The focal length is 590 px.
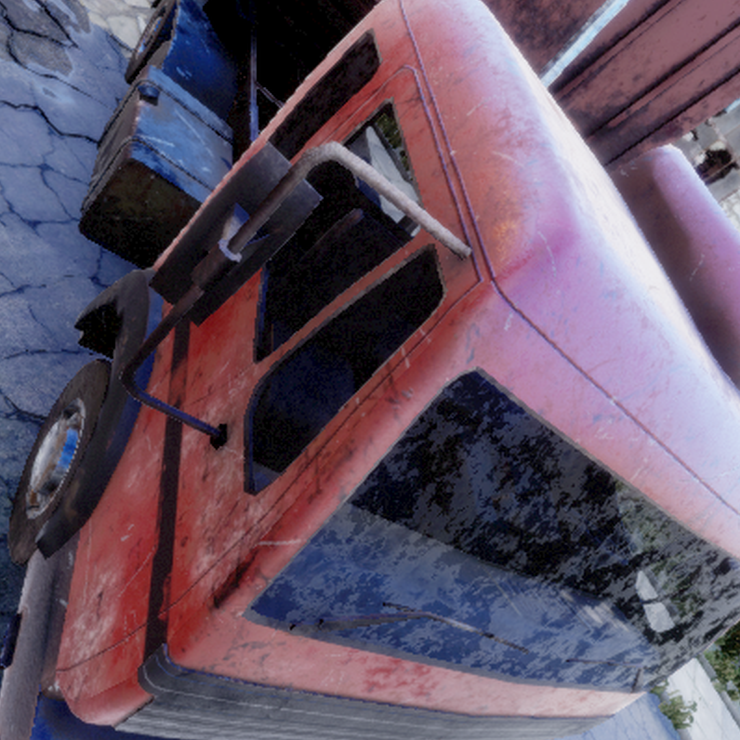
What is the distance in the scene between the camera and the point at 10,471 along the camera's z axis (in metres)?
3.89

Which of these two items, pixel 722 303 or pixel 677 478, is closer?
pixel 677 478

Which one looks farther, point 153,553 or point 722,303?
point 722,303

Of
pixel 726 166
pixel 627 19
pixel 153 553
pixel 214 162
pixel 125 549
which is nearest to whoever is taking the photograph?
pixel 153 553

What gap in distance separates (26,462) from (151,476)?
2.25 m

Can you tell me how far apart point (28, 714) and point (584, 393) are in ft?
7.46

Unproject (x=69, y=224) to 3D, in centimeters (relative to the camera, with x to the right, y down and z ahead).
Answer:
(-274, -129, 560)

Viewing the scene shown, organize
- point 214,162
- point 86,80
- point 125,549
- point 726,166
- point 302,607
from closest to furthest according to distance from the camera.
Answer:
point 302,607
point 125,549
point 214,162
point 86,80
point 726,166

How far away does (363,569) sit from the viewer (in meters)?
1.83

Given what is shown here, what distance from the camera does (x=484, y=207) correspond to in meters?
1.51

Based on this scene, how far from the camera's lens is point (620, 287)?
1521 mm

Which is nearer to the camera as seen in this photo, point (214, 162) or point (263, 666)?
point (263, 666)

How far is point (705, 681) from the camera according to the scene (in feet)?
37.6

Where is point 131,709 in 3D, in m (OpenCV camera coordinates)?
(-0.75, 1.06, 1.74)

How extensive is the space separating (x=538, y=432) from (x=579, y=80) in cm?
265

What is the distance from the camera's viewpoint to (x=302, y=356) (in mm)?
2627

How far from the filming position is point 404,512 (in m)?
3.44

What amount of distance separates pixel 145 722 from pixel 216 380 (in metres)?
1.16

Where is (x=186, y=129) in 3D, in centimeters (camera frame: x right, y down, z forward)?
(-146, -187, 498)

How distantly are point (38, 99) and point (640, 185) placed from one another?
603 centimetres

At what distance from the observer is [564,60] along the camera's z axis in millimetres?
3839

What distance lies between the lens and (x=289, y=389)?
96.8 inches

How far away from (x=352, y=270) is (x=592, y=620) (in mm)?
2157
